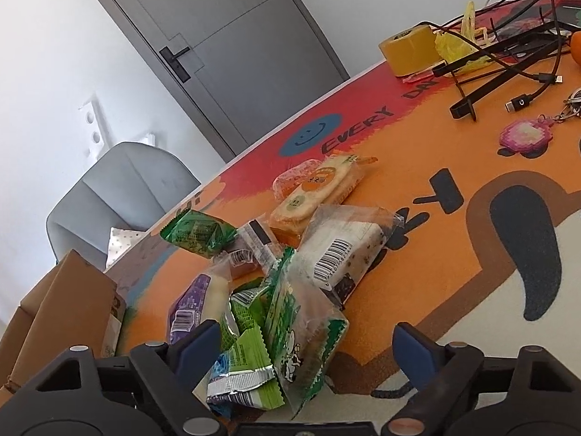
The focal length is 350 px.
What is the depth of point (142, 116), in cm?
168.2
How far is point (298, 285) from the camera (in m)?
0.175
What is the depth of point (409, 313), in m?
0.177
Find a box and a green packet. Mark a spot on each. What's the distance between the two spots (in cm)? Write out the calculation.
Box: pixel (75, 306), depth ≈ 29.4 cm
Green packet: pixel (202, 234), depth ≈ 27.3 cm
Offset across the image ≈ 16.6 cm
Depth offset = 29.4 - 27.3 = 2.1 cm
Distance = √(offset across the image² + depth offset²) = √(16.6² + 2.1²) = 16.7 cm
